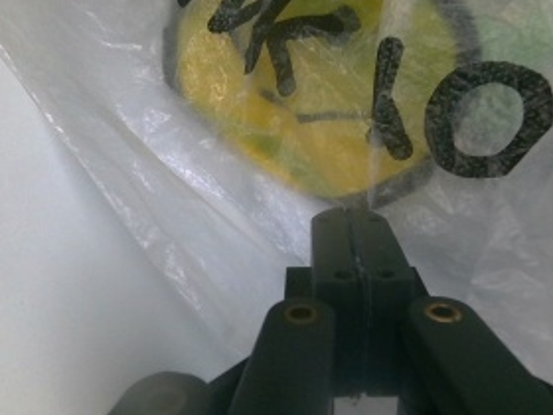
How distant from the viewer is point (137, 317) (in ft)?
0.414

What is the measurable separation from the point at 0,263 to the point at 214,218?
0.071 metres

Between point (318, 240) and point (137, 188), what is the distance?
2.98 inches

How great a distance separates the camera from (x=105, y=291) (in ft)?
0.432

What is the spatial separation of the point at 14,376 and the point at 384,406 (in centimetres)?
10.6

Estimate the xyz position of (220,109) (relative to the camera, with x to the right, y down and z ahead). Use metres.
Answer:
(-0.019, -0.034, 0.152)

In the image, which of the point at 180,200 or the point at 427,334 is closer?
the point at 427,334

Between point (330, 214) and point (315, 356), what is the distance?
0.053 m

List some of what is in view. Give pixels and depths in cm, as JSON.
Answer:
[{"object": "bag", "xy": [186, 208], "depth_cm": 13.9}]

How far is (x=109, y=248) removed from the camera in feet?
0.450

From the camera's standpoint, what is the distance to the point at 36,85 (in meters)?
0.177

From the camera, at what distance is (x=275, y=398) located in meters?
0.053

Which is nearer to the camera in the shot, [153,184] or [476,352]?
[476,352]

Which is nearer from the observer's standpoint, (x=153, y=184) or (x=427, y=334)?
(x=427, y=334)

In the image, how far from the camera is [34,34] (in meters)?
0.185

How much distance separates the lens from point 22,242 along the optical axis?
14.6 cm

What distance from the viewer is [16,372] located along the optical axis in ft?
0.416

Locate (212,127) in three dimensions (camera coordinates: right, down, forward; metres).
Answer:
(-0.022, -0.028, 0.153)
